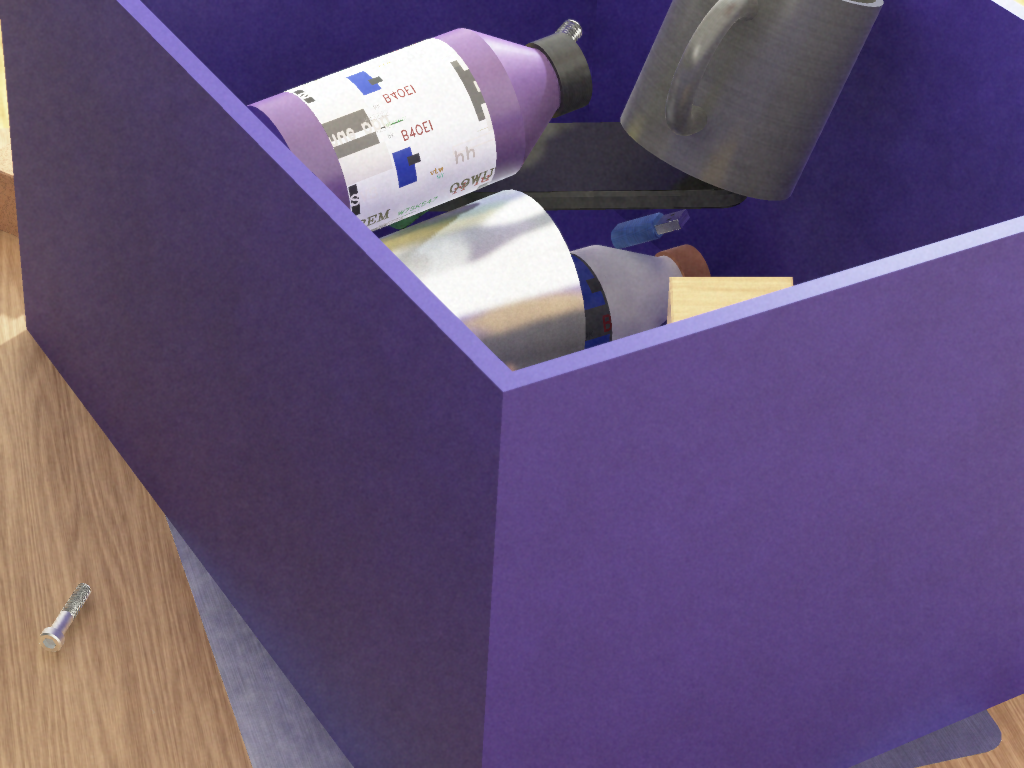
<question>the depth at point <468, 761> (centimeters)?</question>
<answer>75.6</answer>
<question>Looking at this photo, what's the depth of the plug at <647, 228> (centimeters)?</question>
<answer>103.6</answer>
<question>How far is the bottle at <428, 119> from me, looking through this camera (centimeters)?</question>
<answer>84.9</answer>
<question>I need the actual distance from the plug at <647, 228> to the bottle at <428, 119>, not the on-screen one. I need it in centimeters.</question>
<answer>20.9</answer>
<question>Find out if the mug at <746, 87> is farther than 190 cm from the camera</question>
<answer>No</answer>
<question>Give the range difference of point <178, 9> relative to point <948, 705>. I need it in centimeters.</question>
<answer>13.5</answer>
